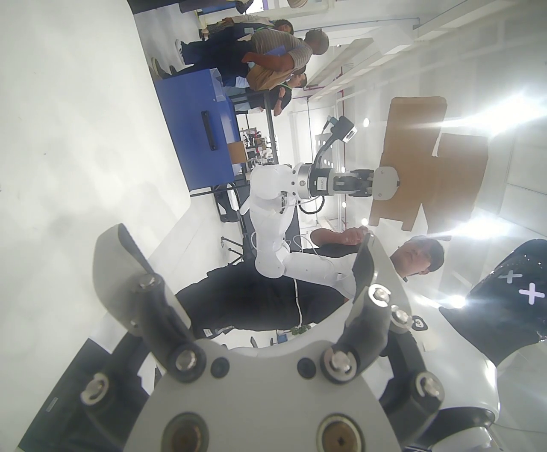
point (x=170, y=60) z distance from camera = 2.30 m
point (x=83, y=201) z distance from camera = 0.29 m
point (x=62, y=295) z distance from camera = 0.24 m
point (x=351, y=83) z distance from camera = 6.09 m
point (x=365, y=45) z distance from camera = 5.02 m
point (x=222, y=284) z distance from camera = 1.10 m
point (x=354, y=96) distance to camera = 6.07 m
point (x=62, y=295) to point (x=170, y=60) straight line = 3.03 m
